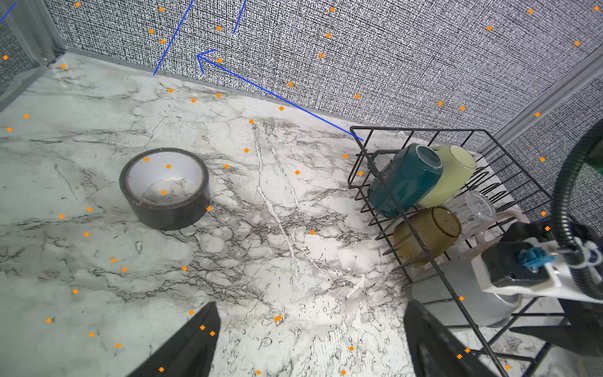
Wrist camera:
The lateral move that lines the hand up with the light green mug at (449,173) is 251 millimetres to the right.
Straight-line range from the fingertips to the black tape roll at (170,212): 229 millimetres.
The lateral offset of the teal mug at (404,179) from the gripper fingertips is 151 millimetres to the right.
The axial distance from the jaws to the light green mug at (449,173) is 285 millimetres.
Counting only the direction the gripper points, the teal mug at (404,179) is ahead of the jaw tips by 241 millimetres.
